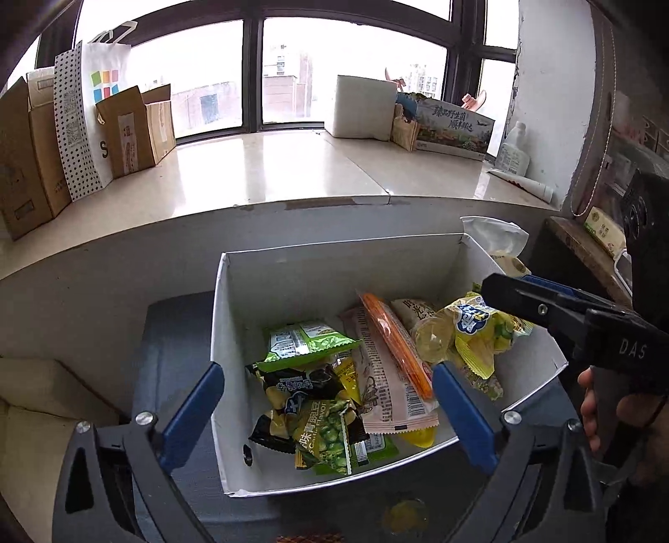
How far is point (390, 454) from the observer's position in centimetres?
20.6

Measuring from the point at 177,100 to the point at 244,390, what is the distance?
84.0 centimetres

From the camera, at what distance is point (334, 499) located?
0.589 feet

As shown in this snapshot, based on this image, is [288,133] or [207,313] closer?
[207,313]

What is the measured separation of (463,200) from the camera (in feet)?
1.195

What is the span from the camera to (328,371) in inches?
8.75

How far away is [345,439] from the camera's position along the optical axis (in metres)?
0.184

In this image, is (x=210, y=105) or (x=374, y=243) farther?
(x=210, y=105)

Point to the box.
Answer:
[234,318]

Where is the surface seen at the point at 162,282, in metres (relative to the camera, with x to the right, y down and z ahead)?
(-0.244, -0.010, 0.317)

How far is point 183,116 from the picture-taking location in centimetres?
57.0

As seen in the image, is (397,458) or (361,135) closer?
(397,458)

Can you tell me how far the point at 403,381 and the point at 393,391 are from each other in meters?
0.014

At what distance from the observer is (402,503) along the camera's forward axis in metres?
0.176

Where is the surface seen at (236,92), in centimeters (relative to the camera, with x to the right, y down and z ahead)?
(-28.8, -60.3, 57.6)

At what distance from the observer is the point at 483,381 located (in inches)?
8.50

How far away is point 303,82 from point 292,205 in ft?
2.072

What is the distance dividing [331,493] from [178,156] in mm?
704
